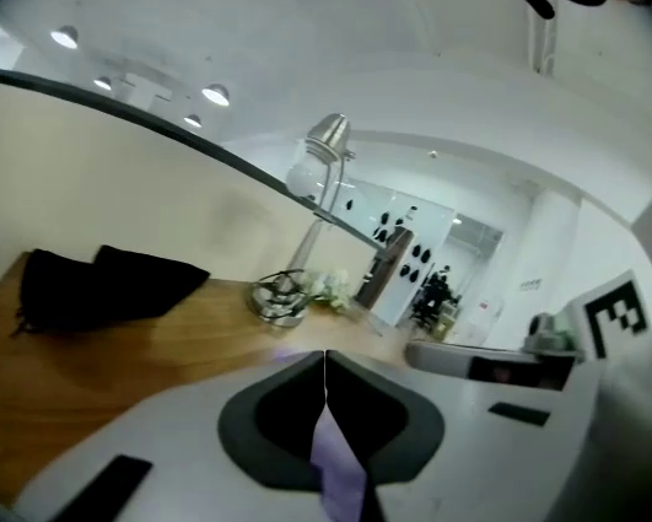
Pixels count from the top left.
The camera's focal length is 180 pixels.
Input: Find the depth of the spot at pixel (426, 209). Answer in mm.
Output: 3182 millimeters
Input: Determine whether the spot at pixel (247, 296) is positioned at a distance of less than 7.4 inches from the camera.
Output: Nope
